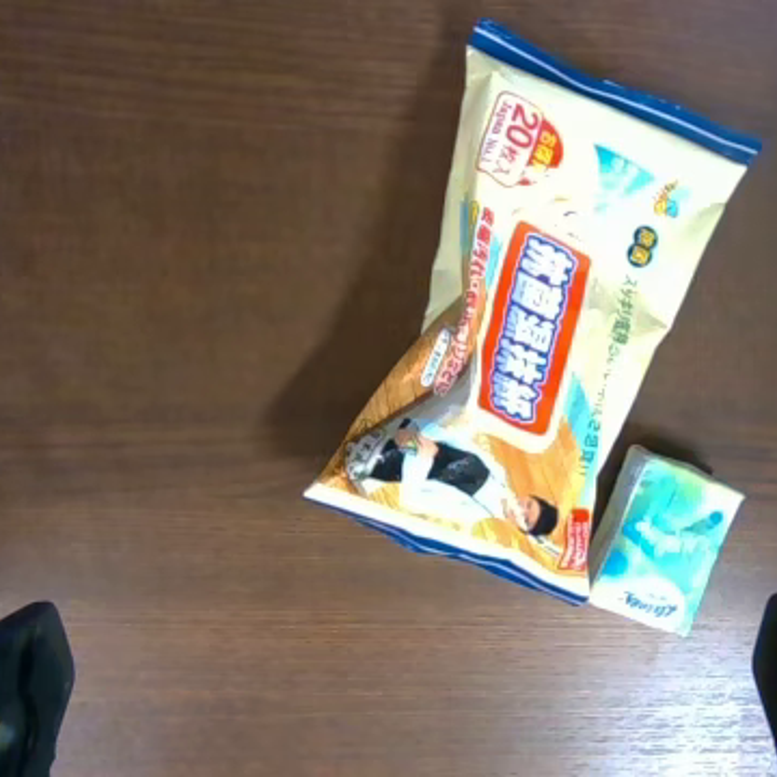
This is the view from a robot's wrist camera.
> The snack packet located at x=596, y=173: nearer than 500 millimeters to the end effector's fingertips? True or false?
true
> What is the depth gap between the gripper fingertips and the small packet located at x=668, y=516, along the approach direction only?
Roughly 7.4 inches.
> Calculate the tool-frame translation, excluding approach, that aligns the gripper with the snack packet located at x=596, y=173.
Right 3.0 inches and up 0.9 inches.
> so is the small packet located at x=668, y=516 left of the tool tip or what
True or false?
false
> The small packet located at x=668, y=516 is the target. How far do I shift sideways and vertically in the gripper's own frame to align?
Right 4.4 inches and down 4.6 inches.
